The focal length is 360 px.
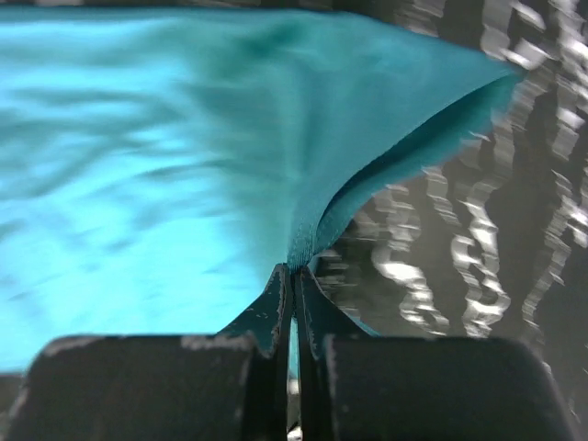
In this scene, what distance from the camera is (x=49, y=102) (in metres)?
0.206

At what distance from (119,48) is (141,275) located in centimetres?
14.3

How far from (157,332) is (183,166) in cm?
12.7

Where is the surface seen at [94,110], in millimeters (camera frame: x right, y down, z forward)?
(-119, -66, 208)

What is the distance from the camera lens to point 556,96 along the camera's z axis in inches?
8.48

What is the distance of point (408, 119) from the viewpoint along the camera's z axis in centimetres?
18.2

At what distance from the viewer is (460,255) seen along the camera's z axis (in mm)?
253

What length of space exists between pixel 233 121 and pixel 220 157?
0.076ft

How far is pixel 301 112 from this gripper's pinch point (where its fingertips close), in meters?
0.101

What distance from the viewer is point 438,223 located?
24.4 cm

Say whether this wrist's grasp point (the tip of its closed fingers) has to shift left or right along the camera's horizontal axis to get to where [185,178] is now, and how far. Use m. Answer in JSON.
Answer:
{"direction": "left", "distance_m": 0.069}

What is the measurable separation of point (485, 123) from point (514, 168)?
38 millimetres

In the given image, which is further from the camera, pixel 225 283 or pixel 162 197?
pixel 225 283

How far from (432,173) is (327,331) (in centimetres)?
17.9

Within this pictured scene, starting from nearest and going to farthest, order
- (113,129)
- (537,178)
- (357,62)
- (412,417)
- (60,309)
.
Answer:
(412,417) → (357,62) → (113,129) → (537,178) → (60,309)

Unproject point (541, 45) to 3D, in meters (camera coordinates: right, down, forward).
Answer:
(0.140, -0.103, 0.204)

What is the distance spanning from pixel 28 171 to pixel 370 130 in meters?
0.208

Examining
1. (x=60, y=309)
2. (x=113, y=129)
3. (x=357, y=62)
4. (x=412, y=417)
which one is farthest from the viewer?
(x=60, y=309)

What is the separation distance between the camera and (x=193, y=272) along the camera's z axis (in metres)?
0.249

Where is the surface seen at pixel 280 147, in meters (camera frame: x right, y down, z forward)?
(-0.010, -0.047, 0.220)

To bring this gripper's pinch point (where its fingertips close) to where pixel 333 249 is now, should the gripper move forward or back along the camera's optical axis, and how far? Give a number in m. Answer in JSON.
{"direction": "forward", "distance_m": 0.099}

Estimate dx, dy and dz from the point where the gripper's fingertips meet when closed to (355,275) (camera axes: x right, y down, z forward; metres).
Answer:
(0.043, 0.017, 0.107)

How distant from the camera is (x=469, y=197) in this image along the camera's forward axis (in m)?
0.237

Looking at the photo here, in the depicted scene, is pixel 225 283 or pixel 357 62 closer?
pixel 357 62

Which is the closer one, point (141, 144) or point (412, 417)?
point (412, 417)

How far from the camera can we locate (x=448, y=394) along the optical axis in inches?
1.22

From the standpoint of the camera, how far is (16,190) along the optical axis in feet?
0.734
